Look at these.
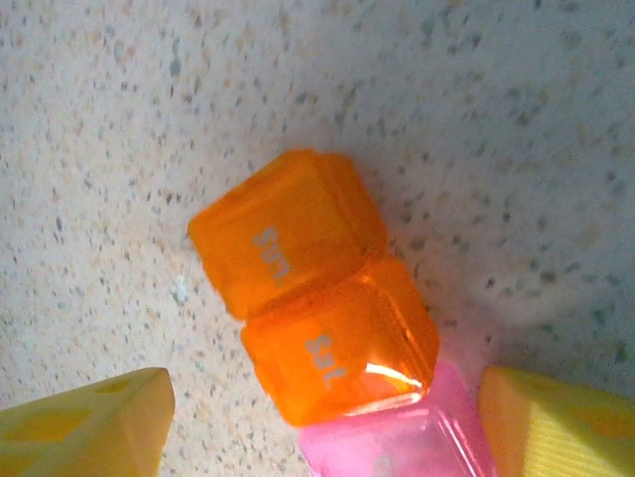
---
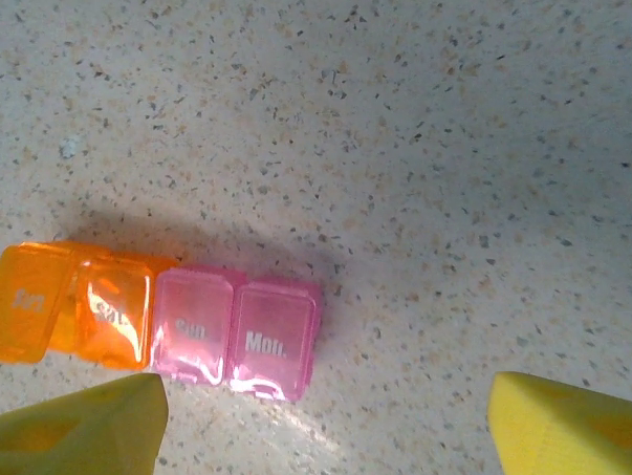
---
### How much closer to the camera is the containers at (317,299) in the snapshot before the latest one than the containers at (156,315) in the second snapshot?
6.0 centimetres

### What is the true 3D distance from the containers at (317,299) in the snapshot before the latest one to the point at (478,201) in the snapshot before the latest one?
Roughly 4.2 centimetres

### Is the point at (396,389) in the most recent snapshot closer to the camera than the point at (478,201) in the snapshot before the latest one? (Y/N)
N

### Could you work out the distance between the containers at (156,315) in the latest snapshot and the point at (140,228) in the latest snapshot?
Roughly 4.1 centimetres

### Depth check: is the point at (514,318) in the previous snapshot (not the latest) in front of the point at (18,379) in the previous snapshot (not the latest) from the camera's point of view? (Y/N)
Y

